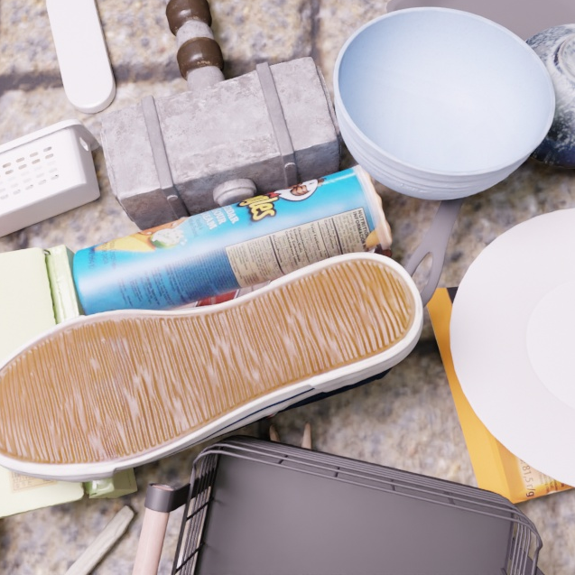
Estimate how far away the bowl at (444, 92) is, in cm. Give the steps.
Edge pixels: (334, 101), (556, 101)
True size: about 15.7 cm
Size in pixels = 556 - 334 = 222 px
Focal length: about 830 px
Distance = focal length * true size / size in pixels = 830 * 15.7 / 222 = 58.7 cm
